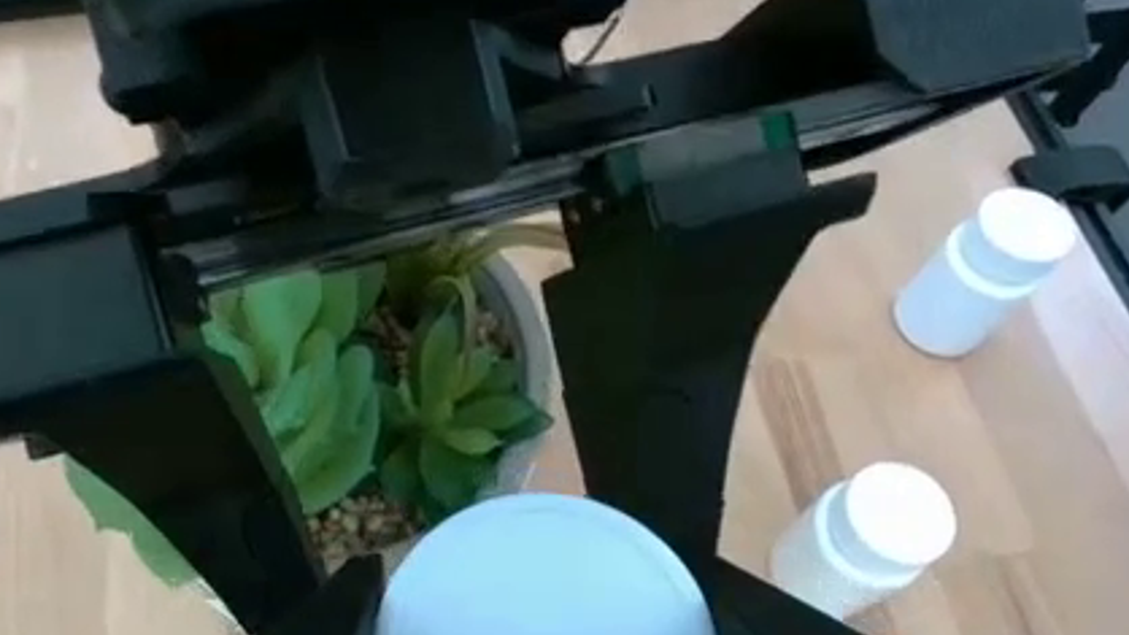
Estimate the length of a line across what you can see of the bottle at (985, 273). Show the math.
True size ~ 3.8 cm
Edge pixels: (948, 237), (1015, 303)
Apparent size = sqrt((1015 - 948)**2 + (303 - 237)**2) = 94 px
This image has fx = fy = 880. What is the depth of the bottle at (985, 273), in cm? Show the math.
Depth = focal length * true size / apparent size = 880 * 3.8 / 94 = 35.6 cm
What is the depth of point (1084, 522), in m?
0.358
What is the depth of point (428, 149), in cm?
9.7
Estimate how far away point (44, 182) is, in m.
0.444
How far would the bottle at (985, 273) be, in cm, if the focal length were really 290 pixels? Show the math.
Depth = focal length * true size / apparent size = 290 * 3.8 / 94 = 11.7 cm
